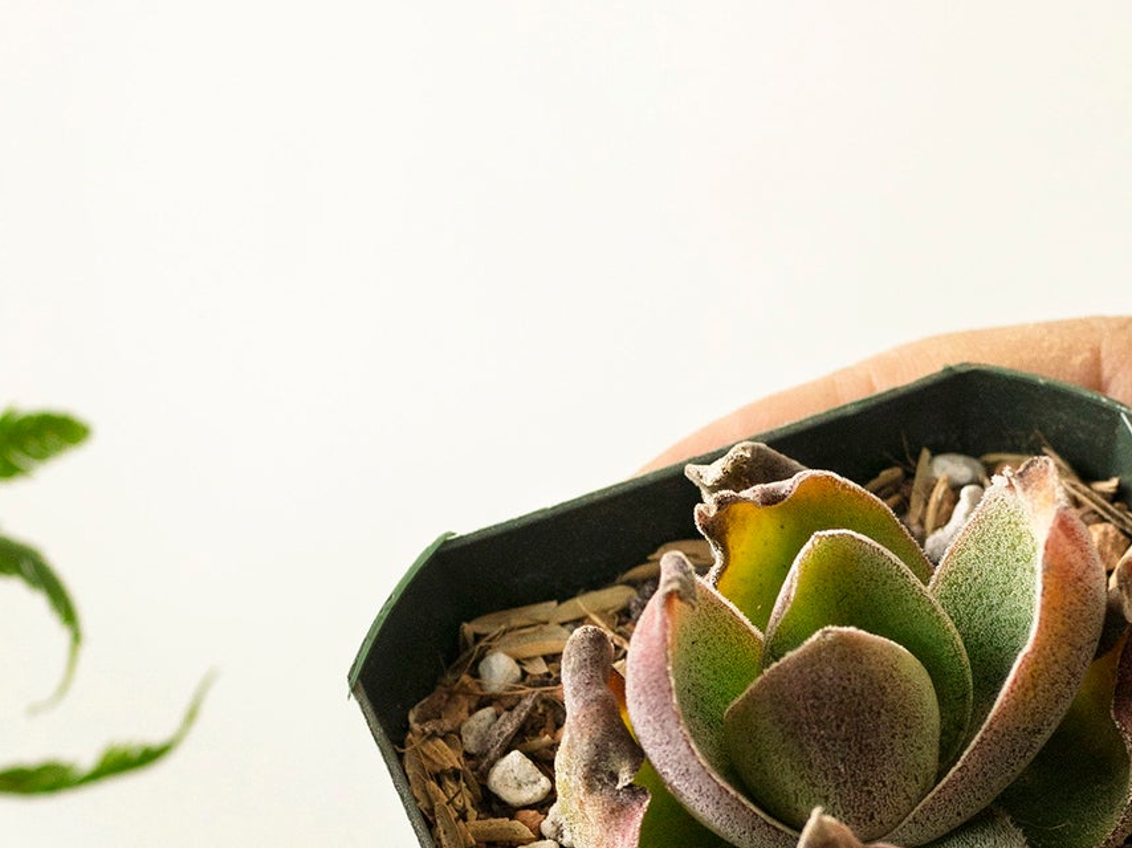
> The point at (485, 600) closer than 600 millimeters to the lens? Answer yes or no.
yes
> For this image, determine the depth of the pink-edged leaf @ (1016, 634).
approx. 265 millimeters
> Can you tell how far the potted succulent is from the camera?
approx. 255 millimeters
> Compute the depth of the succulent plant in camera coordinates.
approx. 258 millimeters
